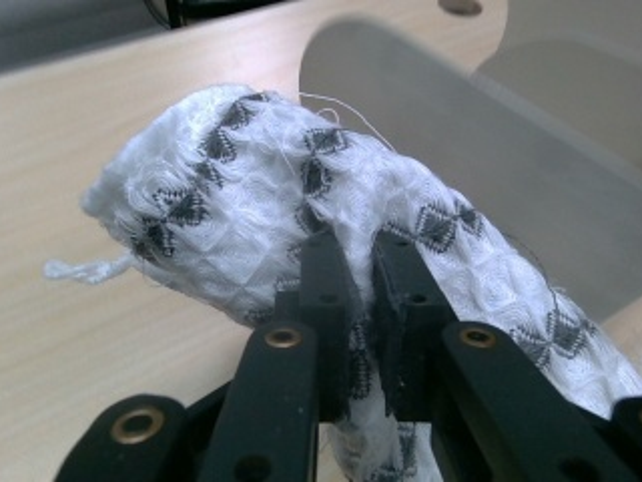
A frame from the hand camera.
**Could you figure out which of the spot at 27,366 and the spot at 277,346 is farther away?**
The spot at 27,366.

**Could you figure out which of the spot at 444,43 and the spot at 253,207 is farther away?**
The spot at 444,43.

**Could you figure out which of the spot at 29,157 and the spot at 444,51 is farther away?**
The spot at 444,51.

**Estimate, in the real 3D scene, the distance from the spot at 29,157 to the spot at 217,61.**
7.0 inches.

